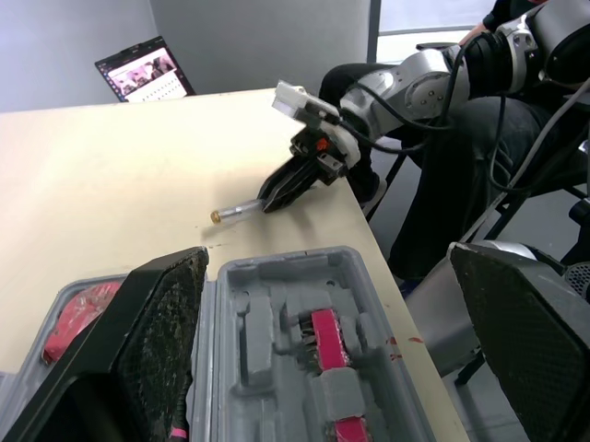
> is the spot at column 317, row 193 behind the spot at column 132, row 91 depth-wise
No.
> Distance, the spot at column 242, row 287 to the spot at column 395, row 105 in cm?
Roughly 22.5 centimeters.
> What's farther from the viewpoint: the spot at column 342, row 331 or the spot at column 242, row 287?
The spot at column 242, row 287.
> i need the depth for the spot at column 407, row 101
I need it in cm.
Roughly 34.9 centimeters.
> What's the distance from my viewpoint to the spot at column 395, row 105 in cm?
Roughly 35.3 centimeters.
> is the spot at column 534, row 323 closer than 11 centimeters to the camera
Yes.
